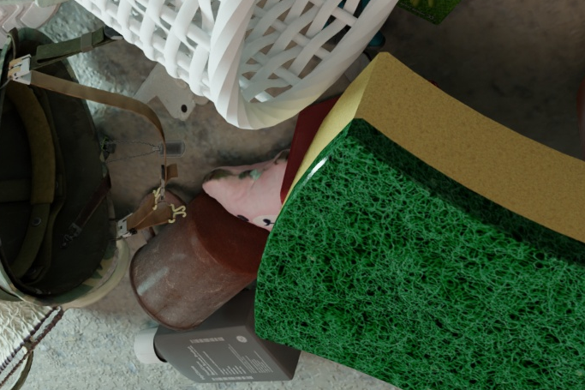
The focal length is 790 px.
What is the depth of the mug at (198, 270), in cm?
70.8
